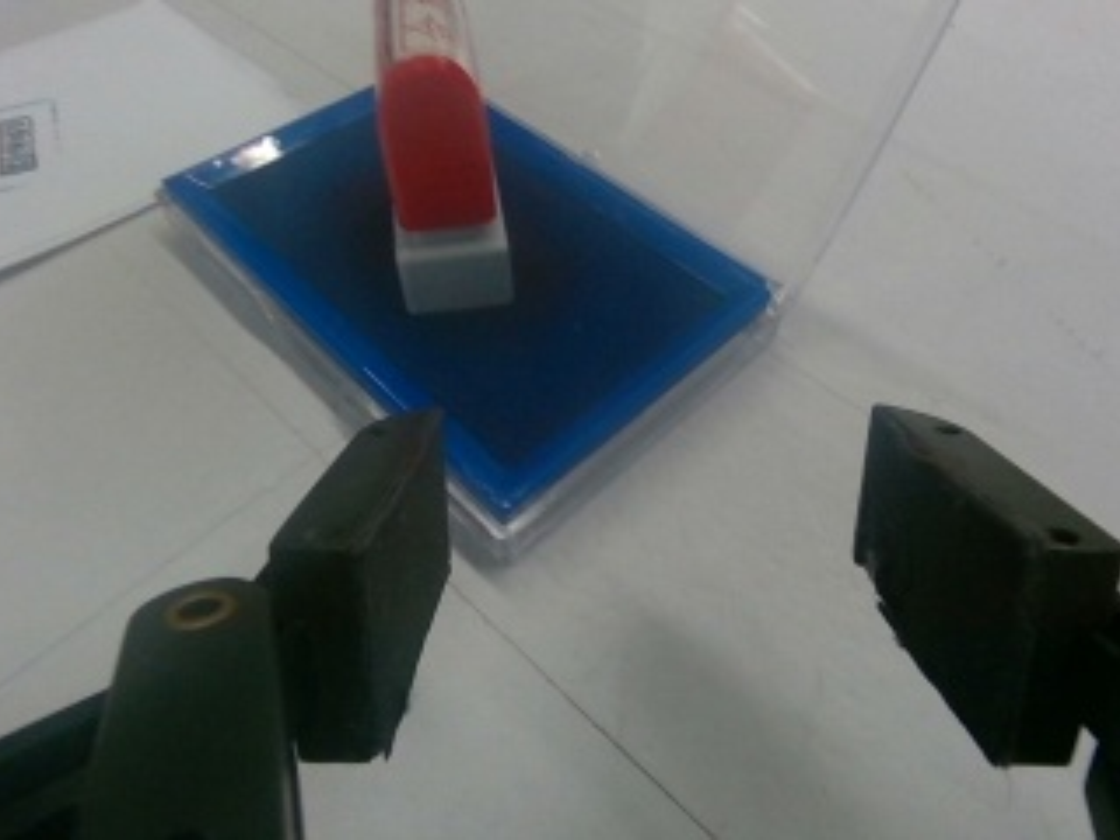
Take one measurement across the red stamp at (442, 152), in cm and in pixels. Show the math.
Physical size ≈ 2.2 cm
Opposite edges: (382, 161), (492, 145)
Size in pixels = √((492 − 382)² + (161 − 145)²) = 111 px
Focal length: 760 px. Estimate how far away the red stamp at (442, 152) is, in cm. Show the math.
Distance = focal length × physical size / size in pixels = 760 × 2.2 / 111 = 15.1 cm
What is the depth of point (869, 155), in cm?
23.3
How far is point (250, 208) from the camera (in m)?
0.188
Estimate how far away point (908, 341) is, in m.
0.189
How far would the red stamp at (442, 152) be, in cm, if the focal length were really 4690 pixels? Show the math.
Distance = focal length × physical size / size in pixels = 4690 × 2.2 / 111 = 93.0 cm
